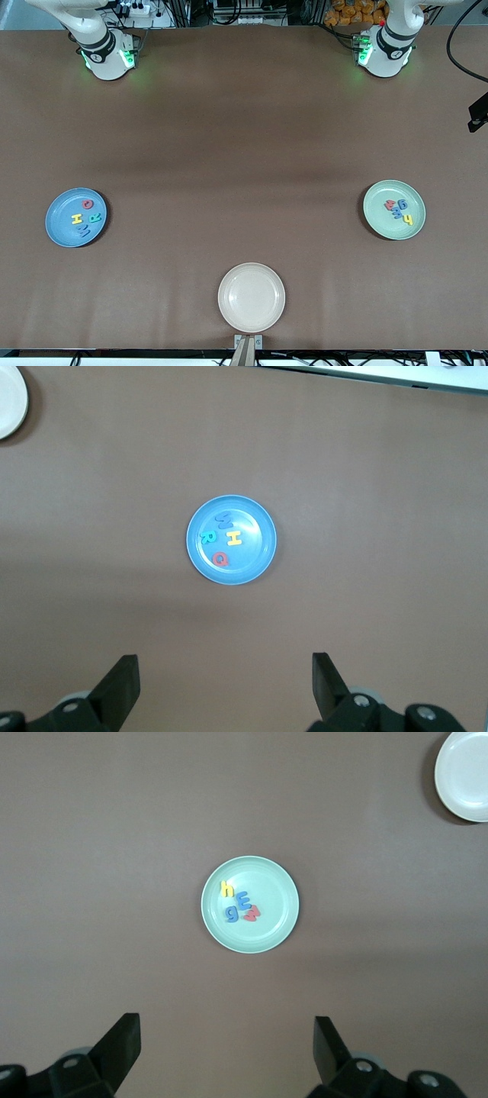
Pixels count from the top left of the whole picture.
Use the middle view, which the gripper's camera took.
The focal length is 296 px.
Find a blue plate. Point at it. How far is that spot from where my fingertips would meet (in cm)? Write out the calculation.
Where the fingertips would meet: at (226, 657), depth ≈ 16.4 cm
Blue plate: at (254, 541), depth ≈ 66.8 cm
Ahead = object depth − fingertip depth = 66.8 − 16.4 = 50.4 cm
Right of the fingertips ≈ 3.2 cm
Down from the fingertips ≈ -7.9 cm
Distance = √(ahead² + right² + down²) = √(50.4² + 3.2² + (-7.9)²) = 51.1 cm
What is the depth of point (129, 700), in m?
0.136
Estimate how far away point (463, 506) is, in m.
0.671
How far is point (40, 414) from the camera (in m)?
0.655
